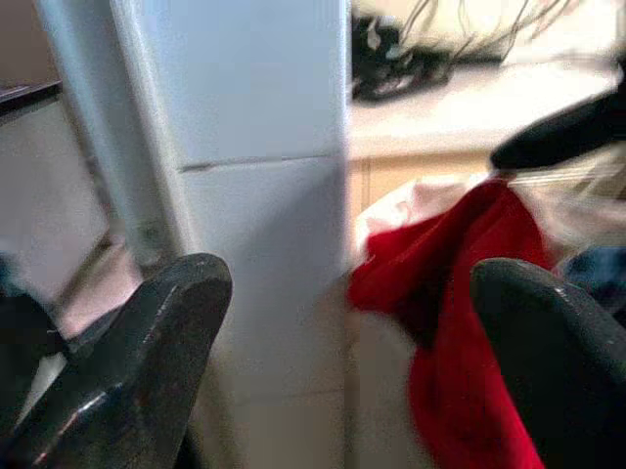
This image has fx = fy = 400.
Is the distance from the camera to the point at <585, 321> smaller than the distance from the camera to the point at <316, 220>? (yes/no) -> yes
Distance of the point at <30, 362> from camera < 14 inches? (yes/no) -> yes
How far does the point at <546, 143> lie from the point of view of this shot, in inches? No need to be exact. -> about 9 inches
